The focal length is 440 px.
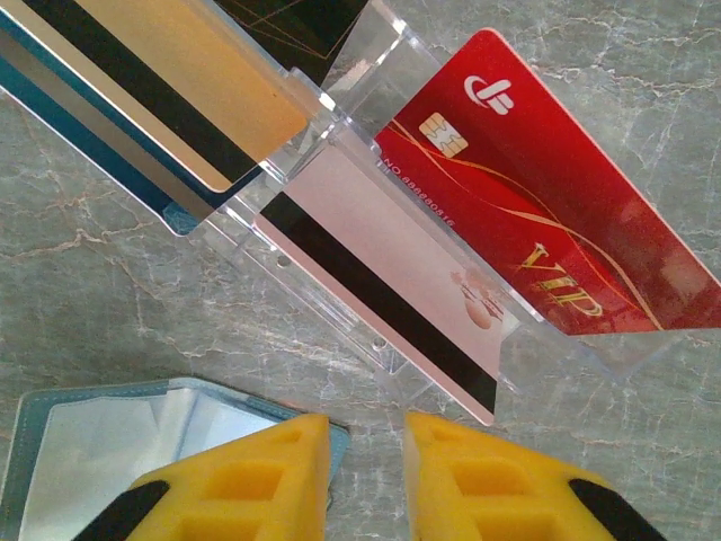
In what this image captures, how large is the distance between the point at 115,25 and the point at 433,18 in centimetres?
12.0

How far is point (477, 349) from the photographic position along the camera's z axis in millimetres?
133

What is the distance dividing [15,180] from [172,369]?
0.372 ft

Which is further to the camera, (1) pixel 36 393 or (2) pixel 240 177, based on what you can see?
(1) pixel 36 393

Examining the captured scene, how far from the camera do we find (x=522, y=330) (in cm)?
21.6

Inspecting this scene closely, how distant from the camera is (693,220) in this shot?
19.8cm

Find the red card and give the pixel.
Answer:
(541, 192)

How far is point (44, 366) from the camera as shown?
0.228 m

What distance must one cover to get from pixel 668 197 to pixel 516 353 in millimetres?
99

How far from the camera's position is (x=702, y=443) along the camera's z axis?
0.235 meters

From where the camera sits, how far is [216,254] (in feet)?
0.680

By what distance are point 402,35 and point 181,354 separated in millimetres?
182

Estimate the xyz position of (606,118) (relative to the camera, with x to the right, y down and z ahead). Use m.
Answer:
(0.103, -0.063, 0.186)

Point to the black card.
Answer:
[295,16]

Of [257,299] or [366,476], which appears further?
[366,476]

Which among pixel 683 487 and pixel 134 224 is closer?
pixel 134 224

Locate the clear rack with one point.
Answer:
(338, 130)

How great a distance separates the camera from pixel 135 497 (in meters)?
0.060

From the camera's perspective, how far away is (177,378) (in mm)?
228

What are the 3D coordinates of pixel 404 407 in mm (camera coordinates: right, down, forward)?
(21, 74, 231)
